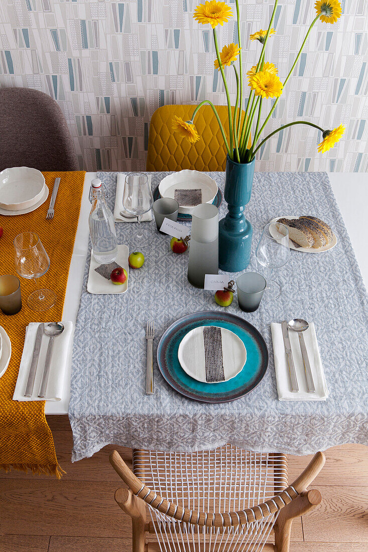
Please estimate how far the teal ceramic vase @ (236, 218) lies from the silver spoon @ (51, 335). (in m) A rough figure will do.
Taking depth into account, the teal ceramic vase @ (236, 218) and the silver spoon @ (51, 335) are 0.5 meters apart.
Estimate the real-world distance between the glass water bottle @ (102, 225) and the drinking glass @ (33, 268). (in m) A rough figure will do.
In the real scene, the glass water bottle @ (102, 225) and the drinking glass @ (33, 268) are separated by 0.2 meters, point to point.
How far back from the lens is pixel (244, 296) in m? A rough figure will do.
The depth of pixel (244, 296) is 1.6 meters.
Where along the depth axis is the drinking glass @ (33, 268), counting from the camera in m? A rough figure will do.
From the viewpoint of this photo, the drinking glass @ (33, 268) is 1.7 meters away.
What distance is the silver spoon @ (51, 335) from the camera at in m? A rough figure will do.
From the lens, the silver spoon @ (51, 335) is about 1.6 meters away.
